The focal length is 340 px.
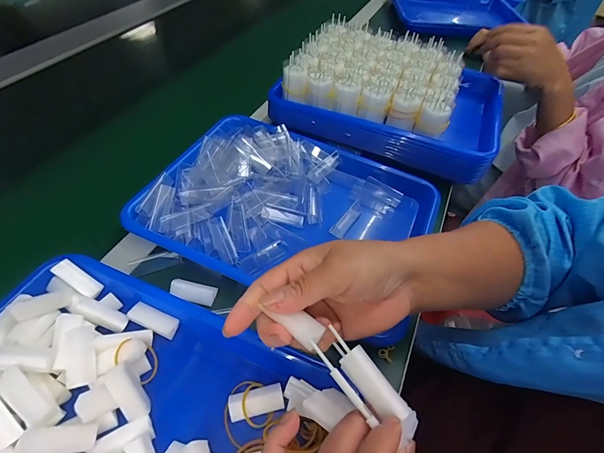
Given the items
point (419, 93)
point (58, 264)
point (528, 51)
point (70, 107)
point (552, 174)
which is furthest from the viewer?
point (70, 107)

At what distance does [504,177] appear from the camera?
28.07 inches

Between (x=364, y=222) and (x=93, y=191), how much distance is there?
1.944 ft

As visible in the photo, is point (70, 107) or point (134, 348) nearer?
point (134, 348)

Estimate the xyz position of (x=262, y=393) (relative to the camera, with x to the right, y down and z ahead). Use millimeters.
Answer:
(-34, 143, 289)

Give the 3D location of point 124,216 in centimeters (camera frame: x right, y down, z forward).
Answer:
(-19.8, -1.1, 37.6)

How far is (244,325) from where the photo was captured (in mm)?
223

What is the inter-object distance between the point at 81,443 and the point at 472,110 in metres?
0.685

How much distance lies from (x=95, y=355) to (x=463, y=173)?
0.467 m

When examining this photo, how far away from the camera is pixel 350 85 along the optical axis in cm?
46.0

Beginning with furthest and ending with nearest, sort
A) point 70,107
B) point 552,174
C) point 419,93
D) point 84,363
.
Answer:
point 70,107 → point 552,174 → point 419,93 → point 84,363

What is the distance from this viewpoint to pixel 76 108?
0.676 metres

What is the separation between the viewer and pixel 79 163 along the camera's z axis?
0.691 m

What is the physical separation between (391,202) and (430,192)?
54 mm

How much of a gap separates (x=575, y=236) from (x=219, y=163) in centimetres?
37.8

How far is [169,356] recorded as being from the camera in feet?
1.024

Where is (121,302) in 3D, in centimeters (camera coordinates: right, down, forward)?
(-17.8, 7.5, 33.3)

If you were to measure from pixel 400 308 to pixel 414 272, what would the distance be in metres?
0.028

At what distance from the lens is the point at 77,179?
691mm

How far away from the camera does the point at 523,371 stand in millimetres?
240

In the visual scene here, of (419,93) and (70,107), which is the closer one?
(419,93)

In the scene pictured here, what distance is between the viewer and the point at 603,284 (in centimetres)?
25.2

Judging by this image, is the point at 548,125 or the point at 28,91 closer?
the point at 548,125
